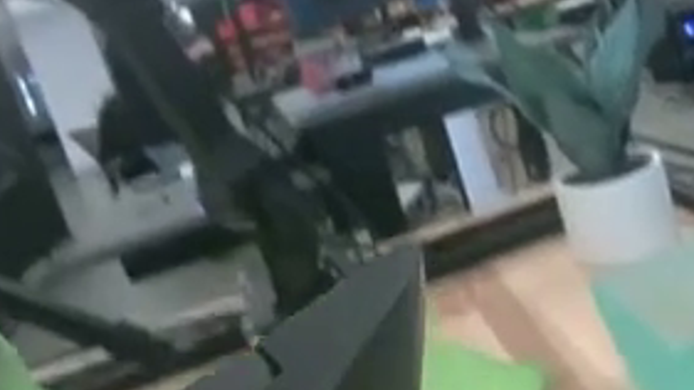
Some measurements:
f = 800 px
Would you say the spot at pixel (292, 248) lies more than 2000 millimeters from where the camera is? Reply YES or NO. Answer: NO
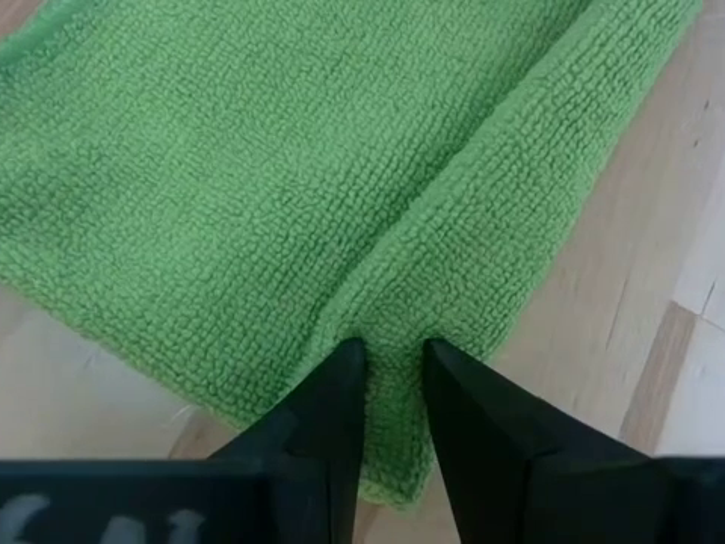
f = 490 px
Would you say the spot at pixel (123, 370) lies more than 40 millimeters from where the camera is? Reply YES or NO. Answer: YES
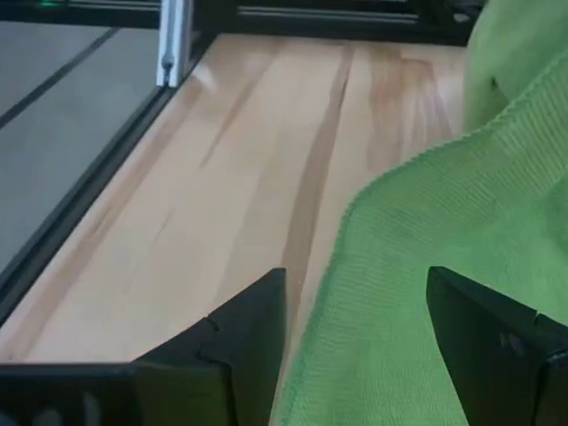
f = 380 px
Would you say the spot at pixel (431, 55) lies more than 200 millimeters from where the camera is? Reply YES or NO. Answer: YES
